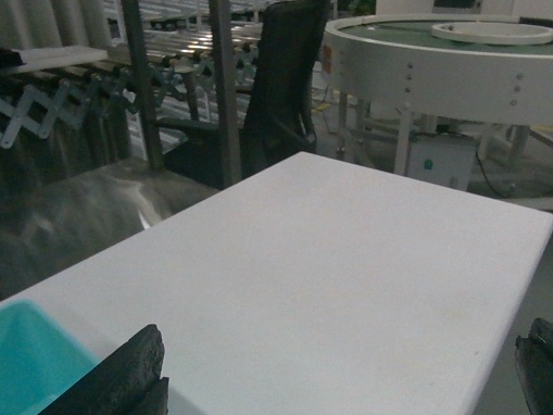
distance from point (x=238, y=378) to the shelf at pixel (x=227, y=90) in millimeters? Just the number. 899
Pick the farther one: point (x=229, y=394) or the shelf at pixel (x=227, y=90). shelf at pixel (x=227, y=90)
Compute the depth of point (x=386, y=363) in camera coordinates. [millimeters] Just the number. 413
Between point (x=83, y=84) and point (x=229, y=394), what's the distance in millimeters? Just the number. 1447
